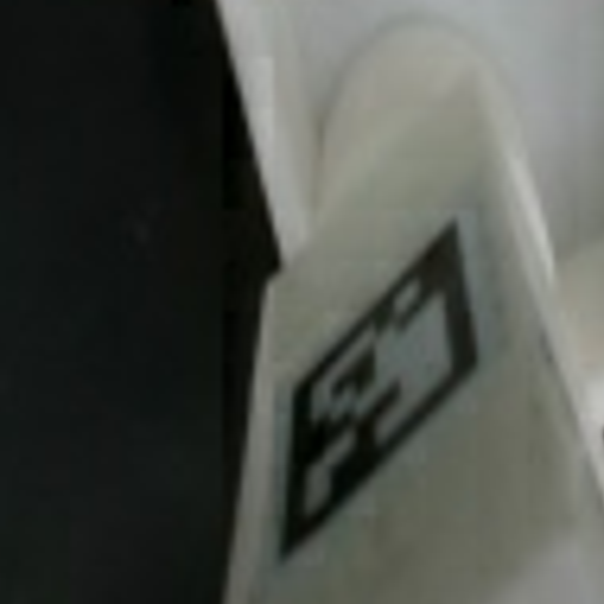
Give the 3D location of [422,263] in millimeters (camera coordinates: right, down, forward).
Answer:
(12, -2, 97)

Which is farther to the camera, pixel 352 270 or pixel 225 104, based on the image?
pixel 225 104

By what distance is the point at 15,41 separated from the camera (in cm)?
15.3

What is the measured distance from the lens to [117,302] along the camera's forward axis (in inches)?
6.37

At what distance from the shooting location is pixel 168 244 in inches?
6.27

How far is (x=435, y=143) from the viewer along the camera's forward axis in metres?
0.12

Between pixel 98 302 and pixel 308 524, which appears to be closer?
pixel 308 524

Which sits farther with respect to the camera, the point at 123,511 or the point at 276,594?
the point at 123,511

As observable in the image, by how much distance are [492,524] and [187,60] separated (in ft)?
0.31

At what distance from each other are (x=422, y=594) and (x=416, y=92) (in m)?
0.07

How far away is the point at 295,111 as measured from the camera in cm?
13.4

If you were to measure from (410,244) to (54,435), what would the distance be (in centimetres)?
8.5

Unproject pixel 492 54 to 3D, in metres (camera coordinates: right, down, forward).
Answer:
(0.029, -0.021, 0.148)

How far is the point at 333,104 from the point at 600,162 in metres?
0.04

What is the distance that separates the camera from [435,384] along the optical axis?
8.2cm

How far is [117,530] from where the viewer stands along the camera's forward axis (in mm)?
171

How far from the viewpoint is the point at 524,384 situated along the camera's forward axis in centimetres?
7.3

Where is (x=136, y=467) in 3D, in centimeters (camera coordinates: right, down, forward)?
(-2.7, 1.5, 16.8)

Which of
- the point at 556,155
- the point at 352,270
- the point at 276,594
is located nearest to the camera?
the point at 276,594

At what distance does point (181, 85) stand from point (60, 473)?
43 millimetres

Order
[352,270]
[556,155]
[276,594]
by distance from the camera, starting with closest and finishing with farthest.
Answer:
[276,594] < [352,270] < [556,155]

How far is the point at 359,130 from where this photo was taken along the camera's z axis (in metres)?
0.14
